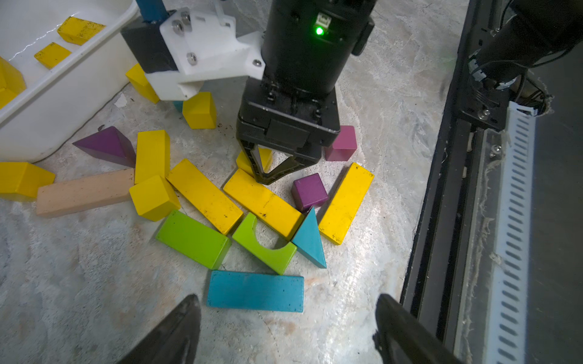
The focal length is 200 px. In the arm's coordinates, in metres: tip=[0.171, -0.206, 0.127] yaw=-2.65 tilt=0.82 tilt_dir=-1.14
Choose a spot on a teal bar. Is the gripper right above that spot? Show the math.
Teal bar: pixel (255, 290)
Where the gripper would land: (281, 283)
Offset right in the picture ~ -0.025 m
Offset up in the picture ~ -0.006 m
Picture right, in the arm's axes = (cos(yaw), sin(yaw)) = (cos(-2.65), sin(-2.65)) = (-0.882, -0.472)
Picture up, in the arm's axes = (-sin(yaw), cos(yaw)) = (0.472, -0.882)
Move = offset right * picture right + offset up * picture up = -0.025 * (-0.882, -0.472) + (-0.006) * (0.472, -0.882) = (0.019, 0.017) m
New position = tip + move = (0.171, -0.206) + (0.019, 0.017) = (0.190, -0.189) m
Length of the move = sqrt(0.019**2 + 0.017**2) = 0.025 m
Lined up (within 0.02 m)? 0.025 >= 0.02, so no
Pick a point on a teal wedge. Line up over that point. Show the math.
Teal wedge: pixel (310, 241)
Where the gripper would land: (281, 283)
Offset right in the picture ~ 0.026 m
Offset up in the picture ~ 0.035 m
Picture right, in the arm's axes = (cos(yaw), sin(yaw)) = (cos(-2.65), sin(-2.65)) = (-0.882, -0.472)
Picture up, in the arm's axes = (-sin(yaw), cos(yaw)) = (0.472, -0.882)
Move = offset right * picture right + offset up * picture up = 0.026 * (-0.882, -0.472) + 0.035 * (0.472, -0.882) = (-0.006, -0.043) m
New position = tip + move = (0.171, -0.206) + (-0.006, -0.043) = (0.165, -0.249) m
Length of the move = sqrt((-0.006)**2 + (-0.043)**2) = 0.043 m
Lined up already (within 0.02 m)? 0.043 >= 0.02, so no
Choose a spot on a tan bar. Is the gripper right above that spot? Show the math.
Tan bar: pixel (84, 191)
Where the gripper would land: (281, 283)
Offset right in the picture ~ -0.203 m
Offset up in the picture ~ 0.083 m
Picture right, in the arm's axes = (cos(yaw), sin(yaw)) = (cos(-2.65), sin(-2.65)) = (-0.882, -0.472)
Picture up, in the arm's axes = (-sin(yaw), cos(yaw)) = (0.472, -0.882)
Move = offset right * picture right + offset up * picture up = -0.203 * (-0.882, -0.472) + 0.083 * (0.472, -0.882) = (0.218, 0.023) m
New position = tip + move = (0.171, -0.206) + (0.218, 0.023) = (0.389, -0.183) m
Length of the move = sqrt(0.218**2 + 0.023**2) = 0.219 m
Lined up (within 0.02 m)? 0.219 >= 0.02, so no
